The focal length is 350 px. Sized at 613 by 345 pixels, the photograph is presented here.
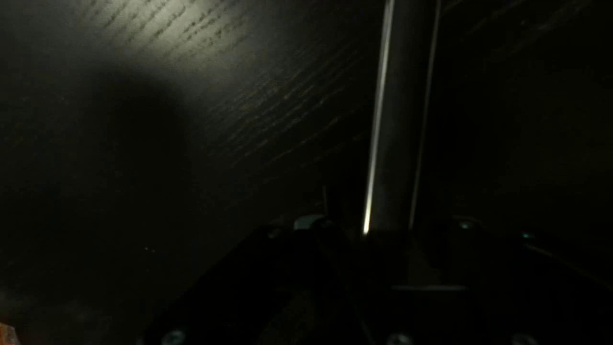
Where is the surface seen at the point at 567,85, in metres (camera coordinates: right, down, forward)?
(0.107, -0.037, 0.145)

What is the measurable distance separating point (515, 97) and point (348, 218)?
0.095m

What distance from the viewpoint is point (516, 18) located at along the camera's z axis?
0.457 ft

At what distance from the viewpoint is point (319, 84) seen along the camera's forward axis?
163 millimetres

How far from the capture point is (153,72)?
0.176 meters

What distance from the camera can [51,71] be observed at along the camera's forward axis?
18.5 cm

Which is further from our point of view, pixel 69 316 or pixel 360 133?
pixel 69 316

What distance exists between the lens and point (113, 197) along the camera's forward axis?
0.211 meters

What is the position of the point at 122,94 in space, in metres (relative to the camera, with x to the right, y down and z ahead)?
(-0.097, -0.041, 0.183)

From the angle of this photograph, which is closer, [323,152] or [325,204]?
[325,204]

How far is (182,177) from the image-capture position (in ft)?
0.643

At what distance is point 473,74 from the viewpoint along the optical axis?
5.91 inches

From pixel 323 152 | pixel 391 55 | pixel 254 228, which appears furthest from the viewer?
pixel 254 228

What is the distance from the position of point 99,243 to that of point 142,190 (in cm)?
5.7

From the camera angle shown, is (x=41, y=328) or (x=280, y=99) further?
(x=41, y=328)

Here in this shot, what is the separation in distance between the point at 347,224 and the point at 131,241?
0.451 ft

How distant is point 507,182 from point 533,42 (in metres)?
0.062

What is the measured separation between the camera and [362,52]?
0.155 m

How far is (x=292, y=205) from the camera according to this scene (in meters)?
0.191

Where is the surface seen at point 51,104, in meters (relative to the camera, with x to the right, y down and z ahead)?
(-0.141, -0.038, 0.192)

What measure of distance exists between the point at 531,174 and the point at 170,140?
0.589 ft

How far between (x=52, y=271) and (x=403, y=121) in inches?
10.13

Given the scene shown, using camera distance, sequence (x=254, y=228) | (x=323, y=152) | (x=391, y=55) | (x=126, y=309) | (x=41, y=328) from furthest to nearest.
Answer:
(x=41, y=328), (x=126, y=309), (x=254, y=228), (x=323, y=152), (x=391, y=55)
